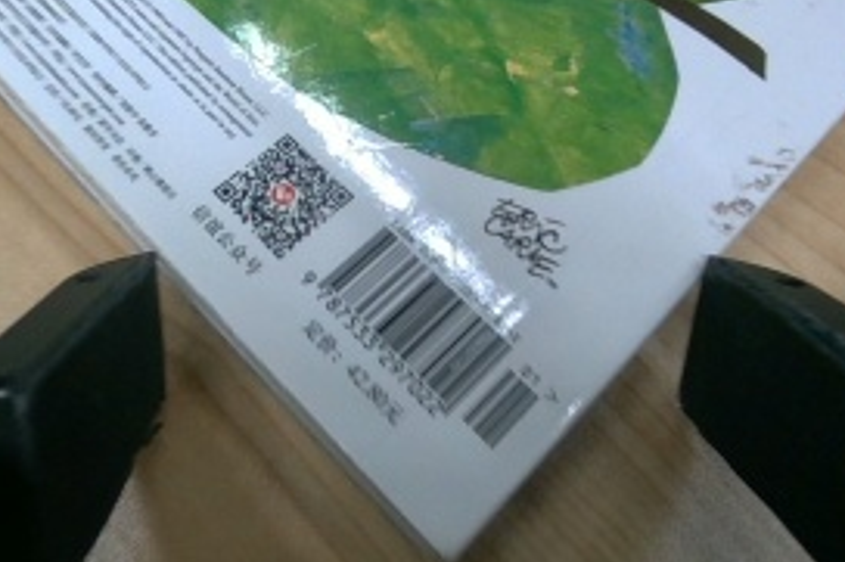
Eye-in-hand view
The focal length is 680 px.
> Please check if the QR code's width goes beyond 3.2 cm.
No.
